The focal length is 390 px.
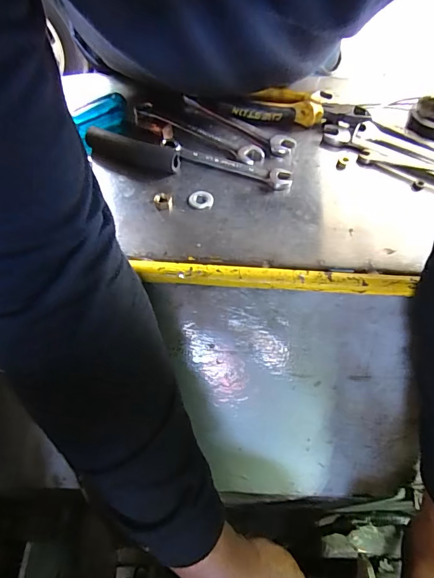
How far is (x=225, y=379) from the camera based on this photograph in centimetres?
34.0

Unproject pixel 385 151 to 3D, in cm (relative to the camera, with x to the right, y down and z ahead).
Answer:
(17.1, -14.0, 39.2)

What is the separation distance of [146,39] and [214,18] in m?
0.048

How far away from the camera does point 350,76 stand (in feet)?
1.841

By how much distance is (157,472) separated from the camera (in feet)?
0.830

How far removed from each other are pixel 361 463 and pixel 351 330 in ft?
0.449

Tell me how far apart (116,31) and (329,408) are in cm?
33.2

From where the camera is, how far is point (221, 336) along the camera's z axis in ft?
1.088

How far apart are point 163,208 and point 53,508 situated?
368 millimetres

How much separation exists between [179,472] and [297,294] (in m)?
0.162

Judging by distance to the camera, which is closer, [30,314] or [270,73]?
[30,314]

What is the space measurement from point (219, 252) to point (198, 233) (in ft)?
0.086

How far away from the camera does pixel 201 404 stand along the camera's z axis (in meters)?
0.343

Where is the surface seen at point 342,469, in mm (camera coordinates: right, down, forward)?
(119, 172, 368)

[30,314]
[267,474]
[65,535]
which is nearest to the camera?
[30,314]

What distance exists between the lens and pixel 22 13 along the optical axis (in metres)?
0.165

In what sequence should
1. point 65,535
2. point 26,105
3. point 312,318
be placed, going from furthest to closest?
point 65,535 > point 312,318 > point 26,105

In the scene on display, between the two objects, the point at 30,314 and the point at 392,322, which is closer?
the point at 30,314

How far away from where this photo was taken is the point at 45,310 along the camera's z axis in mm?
214

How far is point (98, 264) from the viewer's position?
0.775 feet

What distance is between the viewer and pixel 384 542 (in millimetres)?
467

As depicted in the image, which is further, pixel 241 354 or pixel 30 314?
pixel 241 354

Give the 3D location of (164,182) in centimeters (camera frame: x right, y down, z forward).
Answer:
(-4.8, -9.8, 35.7)
